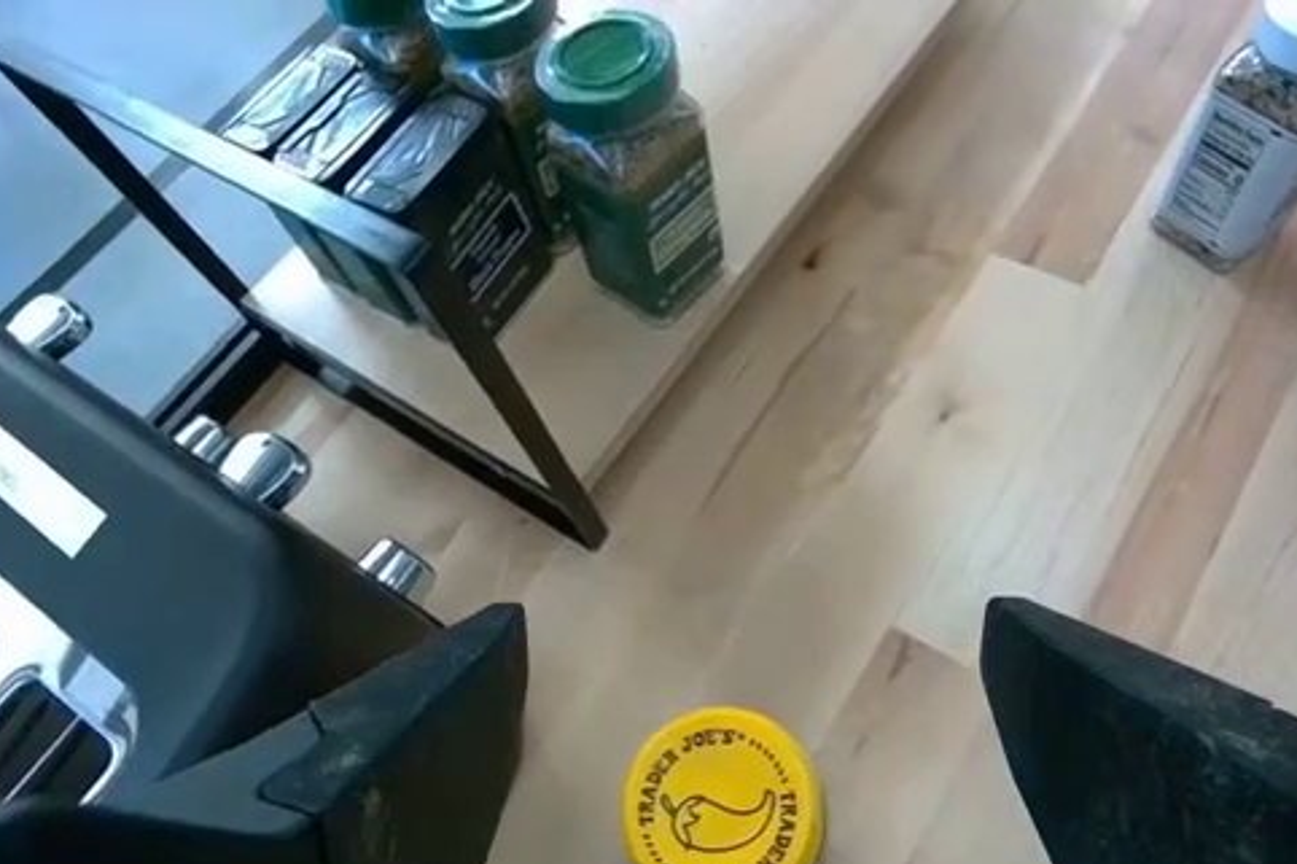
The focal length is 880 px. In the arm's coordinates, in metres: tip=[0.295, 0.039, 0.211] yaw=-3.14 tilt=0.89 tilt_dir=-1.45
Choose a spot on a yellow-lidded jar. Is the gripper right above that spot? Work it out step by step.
Yellow-lidded jar: pixel (722, 811)
Spot straight below the gripper: (780, 811)
Gap right in the picture ≈ -0.014 m
Gap up in the picture ≈ 0.001 m
Picture right, in the arm's axes = (cos(yaw), sin(yaw)) = (cos(-3.14), sin(-3.14)) = (-1.000, -0.002)
Picture up, in the arm's axes = (-sin(yaw), cos(yaw)) = (0.002, -1.000)
Move = gap right * picture right + gap up * picture up = -0.014 * (-1.000, -0.002) + 0.001 * (0.002, -1.000) = (0.014, -0.001) m
New position = tip + move = (0.295, 0.039) + (0.014, -0.001) = (0.309, 0.038) m
Distance to move = sqrt(0.014^2 + (-0.001)^2) = 0.014 m
Lined up (within 0.02 m)? 0.014 < 0.02, so yes
